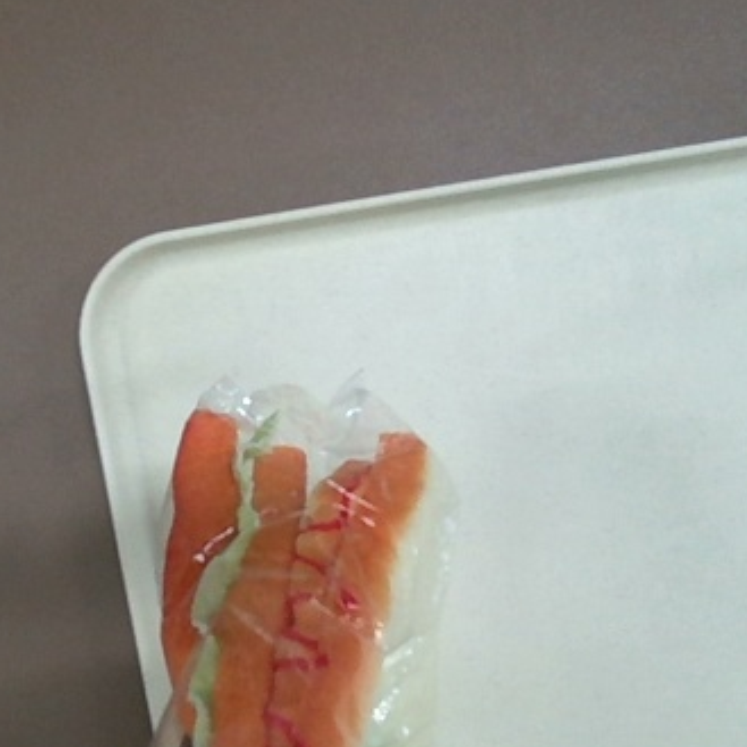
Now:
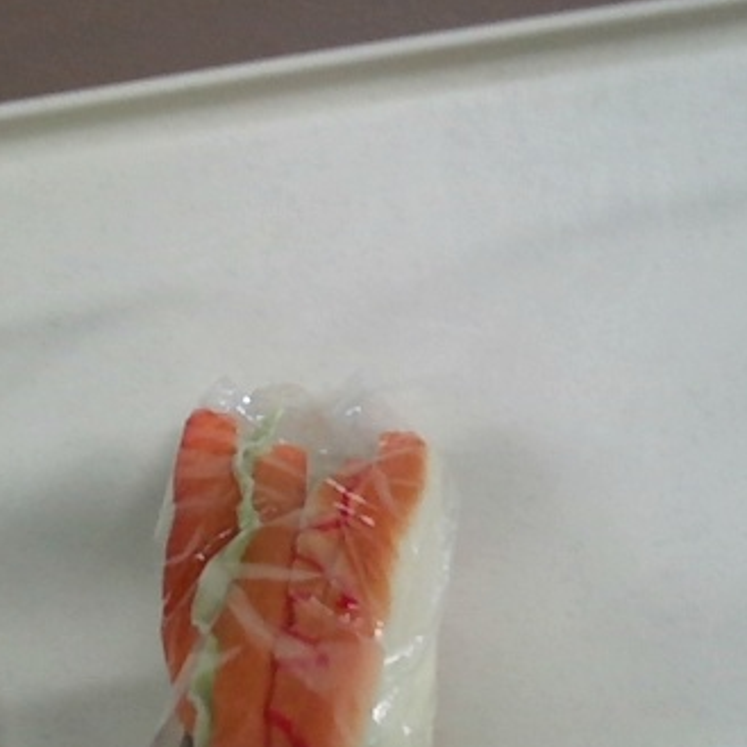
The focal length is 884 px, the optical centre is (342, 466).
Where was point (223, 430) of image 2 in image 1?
moved
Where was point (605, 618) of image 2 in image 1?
[632, 582]
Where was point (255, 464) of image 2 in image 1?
moved
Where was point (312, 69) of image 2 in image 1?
[421, 195]
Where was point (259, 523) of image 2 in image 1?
moved
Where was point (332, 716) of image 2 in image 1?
moved
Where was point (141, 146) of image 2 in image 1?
[300, 249]
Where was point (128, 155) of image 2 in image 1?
[291, 256]
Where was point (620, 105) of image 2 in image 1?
[638, 218]
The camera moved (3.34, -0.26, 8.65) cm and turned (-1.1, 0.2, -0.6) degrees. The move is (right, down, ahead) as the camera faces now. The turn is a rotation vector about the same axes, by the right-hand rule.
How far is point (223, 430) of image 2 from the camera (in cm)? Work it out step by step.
Same point in image 1: it moved, so can't triangulate
Depth ≈ 18.0 cm
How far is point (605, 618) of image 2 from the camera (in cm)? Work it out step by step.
Same point in image 1: (632, 582)
Lens distortion: small
Without the rotation = (632, 582) rotated by (1.1, -0.2, 0.6) degrees = (627, 568)
Shift in y = 568 - 618 = -50 px
Pixels from centre = 568 - 466 = 102 px
Depth = (focal length · move down - pixels from centre · move ahead) / shift = (884 · (-0.26) - 102 · 8.65) / (-50) = (-229.84 - 882.3) / (-50) = -1112.14 / (-50) = 22.2 cm
